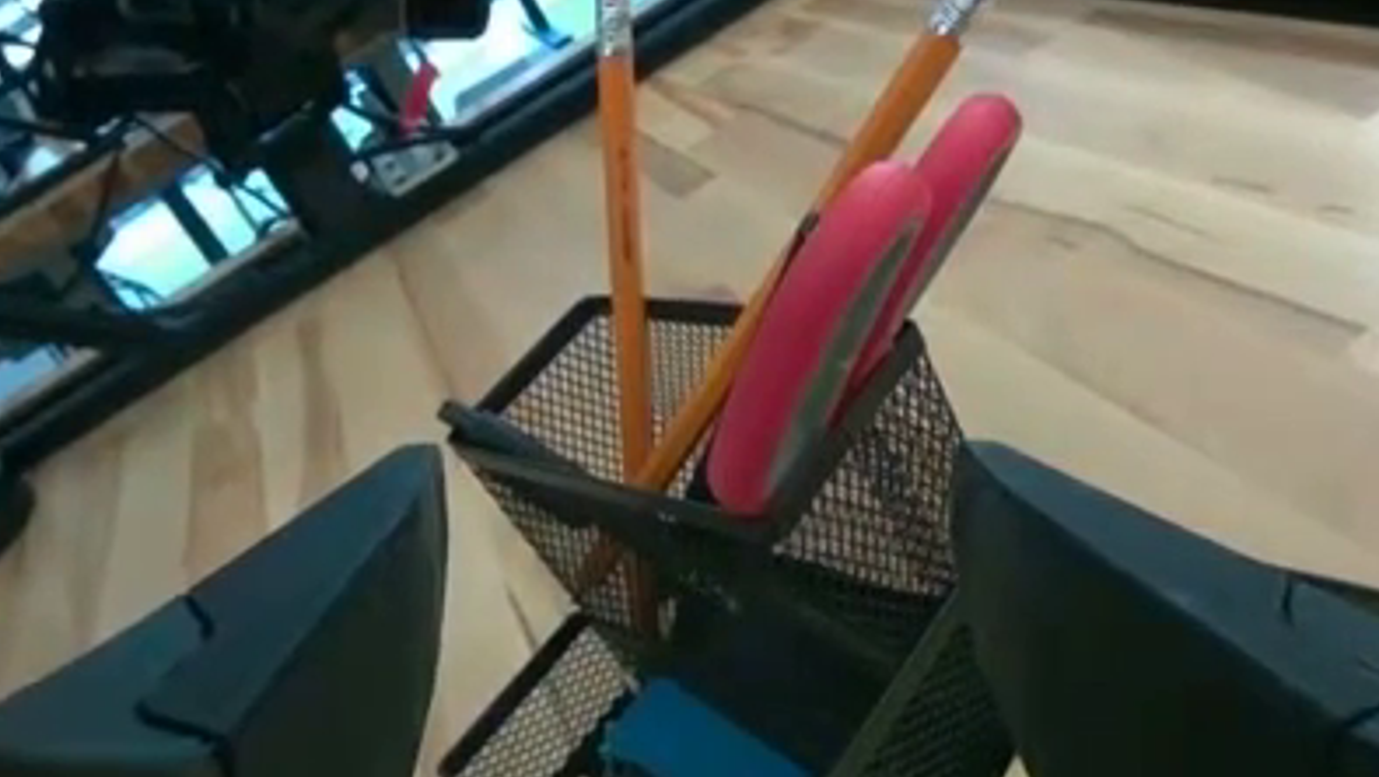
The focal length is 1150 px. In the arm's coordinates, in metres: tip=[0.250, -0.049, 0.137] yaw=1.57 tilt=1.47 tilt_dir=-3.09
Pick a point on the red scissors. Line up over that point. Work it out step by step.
Red scissors: pixel (869, 281)
Spot straight below the gripper: below the image
Offset right in the image ~ 0.020 m
Offset up in the image ~ 0.073 m
Image right, in the arm's axes = (cos(yaw), sin(yaw)) = (cos(1.57), sin(1.57)) = (0.001, 1.000)
Image up, in the arm's axes = (-sin(yaw), cos(yaw)) = (-1.000, 0.001)
Move = offset right * image right + offset up * image up = 0.020 * (0.001, 1.000) + 0.073 * (-1.000, 0.001) = (-0.073, 0.020) m
Target = tip + move = (0.250, -0.049) + (-0.073, 0.020) = (0.177, -0.029) m
Length of the move = sqrt((-0.073)**2 + 0.020**2) = 0.076 m
Lined up before moving (within 0.02 m)? 0.076 >= 0.02, so no
